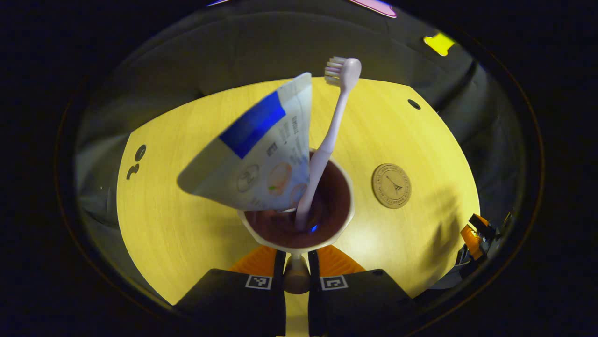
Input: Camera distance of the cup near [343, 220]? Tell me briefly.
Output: Close to 9.1 cm.
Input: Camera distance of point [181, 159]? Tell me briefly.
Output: Close to 22.8 cm.
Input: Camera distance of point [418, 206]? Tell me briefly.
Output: Close to 22.1 cm.
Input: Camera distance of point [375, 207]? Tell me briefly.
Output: Close to 21.9 cm.
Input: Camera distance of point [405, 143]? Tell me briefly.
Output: Close to 27.9 cm.
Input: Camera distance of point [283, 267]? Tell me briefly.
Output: Close to 8.0 cm.
